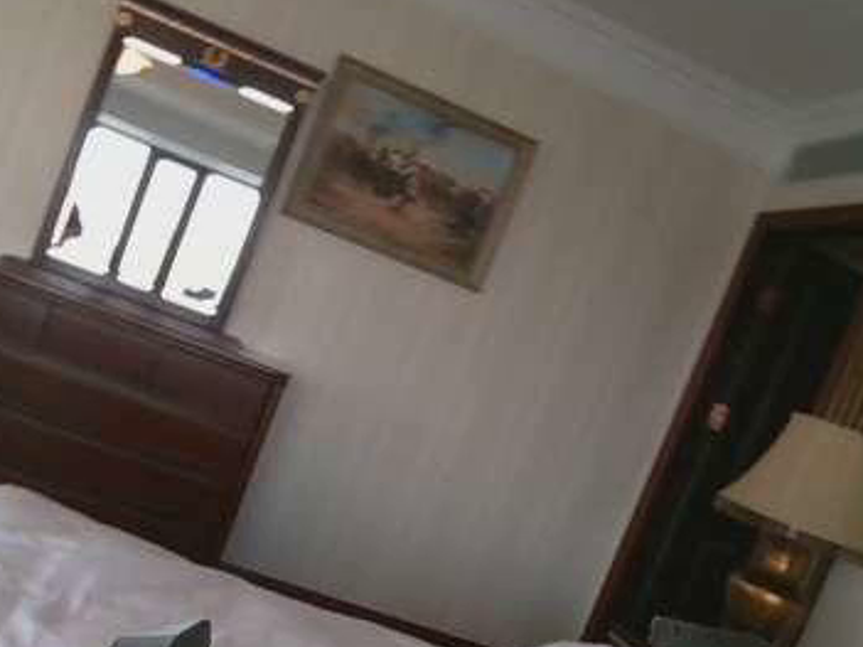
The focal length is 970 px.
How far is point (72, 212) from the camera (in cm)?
326.9
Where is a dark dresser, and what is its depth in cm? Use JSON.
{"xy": [60, 404], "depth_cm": 293.9}
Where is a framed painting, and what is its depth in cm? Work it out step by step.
Position in the image: (406, 168)
Edge pixels: (304, 130), (509, 215)
Size in pixels = √((509 - 304)² + (215 - 130)²) = 222 px
Physical size ≈ 80.4 cm
Depth = focal length × physical size / size in pixels = 970 × 80.4 / 222 = 351.3 cm
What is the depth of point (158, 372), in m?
2.98
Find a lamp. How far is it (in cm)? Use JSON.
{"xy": [807, 490], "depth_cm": 246.6}
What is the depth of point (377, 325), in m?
3.56
